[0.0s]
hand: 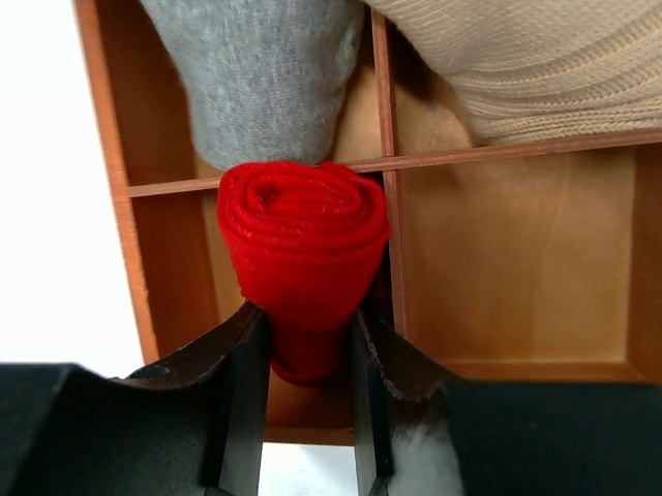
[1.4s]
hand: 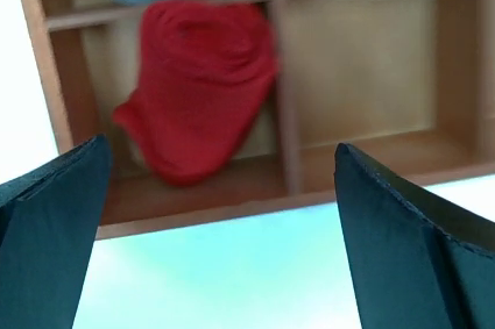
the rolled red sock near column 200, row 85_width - 5.1 centimetres
